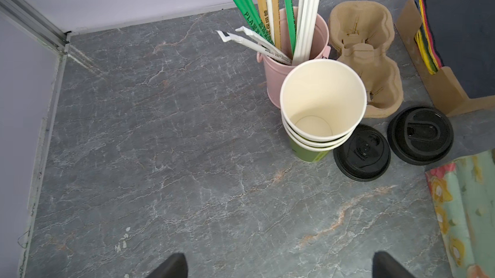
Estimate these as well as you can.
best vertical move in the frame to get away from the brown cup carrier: down
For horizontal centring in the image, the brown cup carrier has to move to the left.
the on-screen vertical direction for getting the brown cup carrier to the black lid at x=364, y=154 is down
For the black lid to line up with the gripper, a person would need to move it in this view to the left.
